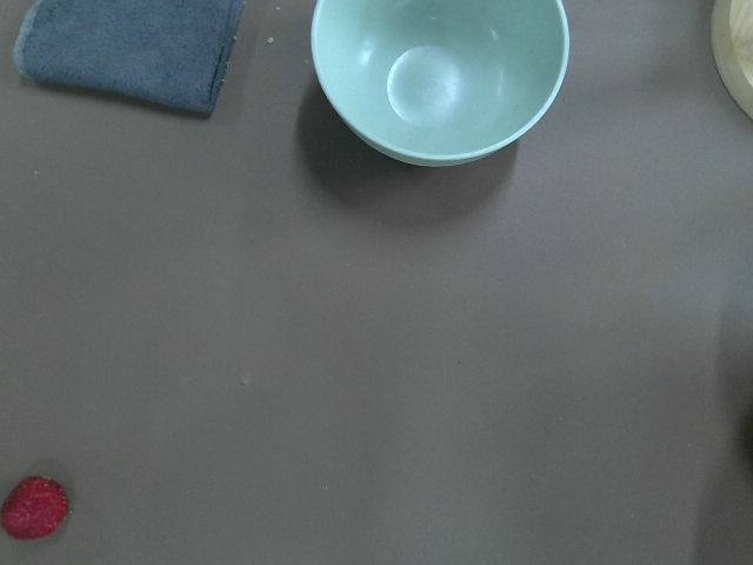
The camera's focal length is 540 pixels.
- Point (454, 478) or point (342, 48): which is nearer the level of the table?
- point (454, 478)
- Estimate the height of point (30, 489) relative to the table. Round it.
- about 2 centimeters
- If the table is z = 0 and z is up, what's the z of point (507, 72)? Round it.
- about 2 centimeters
